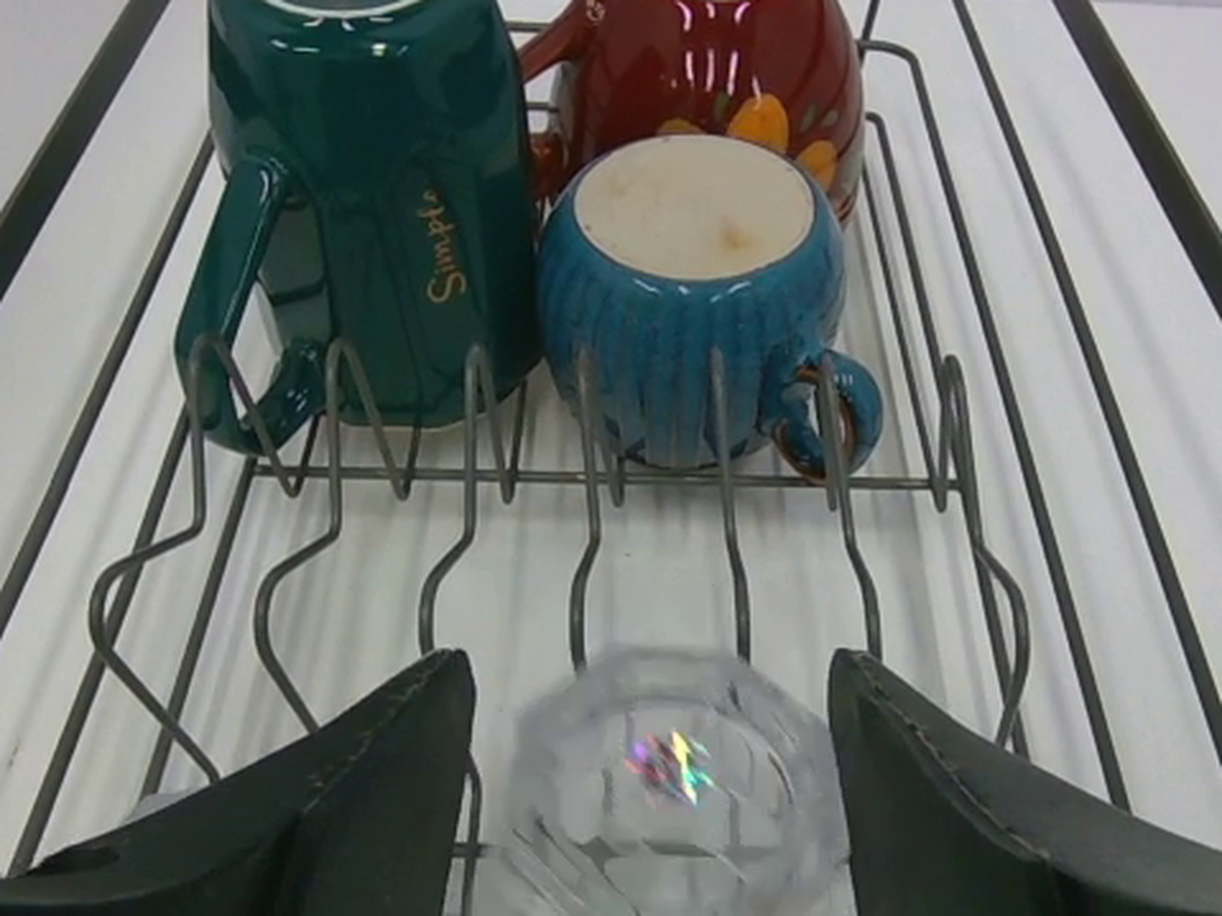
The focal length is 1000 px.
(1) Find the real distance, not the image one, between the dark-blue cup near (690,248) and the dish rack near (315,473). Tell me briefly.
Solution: ~133 mm
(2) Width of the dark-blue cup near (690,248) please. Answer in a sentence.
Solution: I'd put it at 78 mm.
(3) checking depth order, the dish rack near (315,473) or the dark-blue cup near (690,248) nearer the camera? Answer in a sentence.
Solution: I'd say the dark-blue cup.
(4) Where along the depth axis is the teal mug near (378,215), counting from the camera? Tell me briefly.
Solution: About 232 mm.
